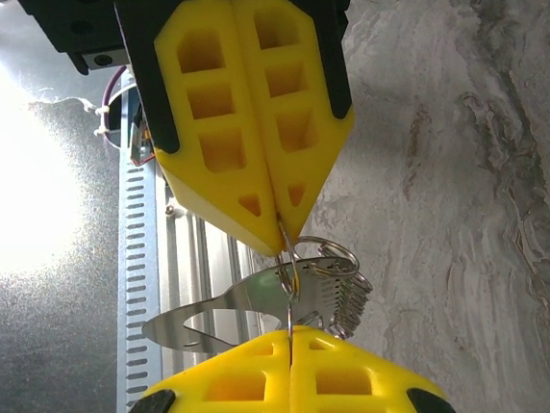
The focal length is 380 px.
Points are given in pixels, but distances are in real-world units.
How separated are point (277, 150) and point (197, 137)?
0.76 inches

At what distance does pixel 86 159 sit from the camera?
1.389ft

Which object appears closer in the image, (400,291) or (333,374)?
(333,374)

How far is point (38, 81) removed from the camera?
472mm

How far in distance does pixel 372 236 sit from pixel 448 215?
0.266 ft

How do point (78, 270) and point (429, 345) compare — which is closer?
point (429, 345)

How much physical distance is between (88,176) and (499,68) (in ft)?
1.620

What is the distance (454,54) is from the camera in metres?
0.454

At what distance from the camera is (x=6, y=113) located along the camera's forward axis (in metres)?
0.455

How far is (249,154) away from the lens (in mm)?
91

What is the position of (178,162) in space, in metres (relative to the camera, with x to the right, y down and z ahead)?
(-0.022, -0.010, 0.087)

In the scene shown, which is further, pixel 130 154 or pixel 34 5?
pixel 130 154

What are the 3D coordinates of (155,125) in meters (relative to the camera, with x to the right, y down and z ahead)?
(-0.027, -0.018, 0.086)

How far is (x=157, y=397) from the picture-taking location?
63 mm

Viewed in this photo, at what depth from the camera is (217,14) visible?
0.088 meters

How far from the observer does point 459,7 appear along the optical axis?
1.596ft

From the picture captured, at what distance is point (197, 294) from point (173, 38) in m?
0.300
